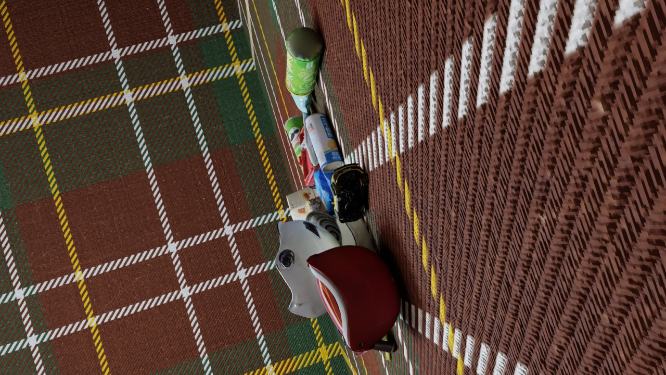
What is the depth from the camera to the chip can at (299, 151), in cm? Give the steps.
Opposite edges: (291, 117), (313, 186)
Real size parallel to the image plane ≈ 21.6 cm
Apparent size = √((313 - 291)² + (186 - 117)²) = 72 px
Focal length ≈ 480 px
Distance from the camera = focal length · real size / apparent size = 480 · 21.6 / 72 = 144.0 cm
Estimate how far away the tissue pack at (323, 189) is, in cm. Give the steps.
Opposite edges: (318, 169), (334, 215)
Real size parallel to the image plane ≈ 12.5 cm
Apparent size = √((334 - 318)² + (215 - 169)²) = 49 px
Distance from the camera = focal length · real size / apparent size = 480 · 12.5 / 49 = 122.4 cm
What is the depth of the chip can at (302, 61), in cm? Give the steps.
Opposite edges: (304, 26), (304, 95)
Real size parallel to the image plane ≈ 14.6 cm
Apparent size = 95 - 26 = 69 px
Distance from the camera = focal length · real size / apparent size = 480 · 14.6 / 69 = 101.6 cm
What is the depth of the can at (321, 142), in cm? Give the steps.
Opposite edges: (312, 113), (334, 170)
Real size parallel to the image plane ≈ 14.0 cm
Apparent size = √((334 - 312)² + (170 - 113)²) = 61 px
Distance from the camera = focal length · real size / apparent size = 480 · 14.0 / 61 = 110.2 cm
